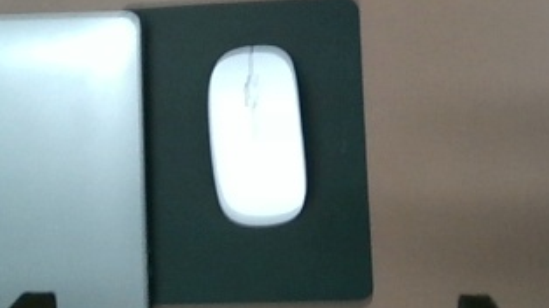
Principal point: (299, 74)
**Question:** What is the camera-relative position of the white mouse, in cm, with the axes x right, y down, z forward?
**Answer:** (-2.9, 4.4, 45.0)

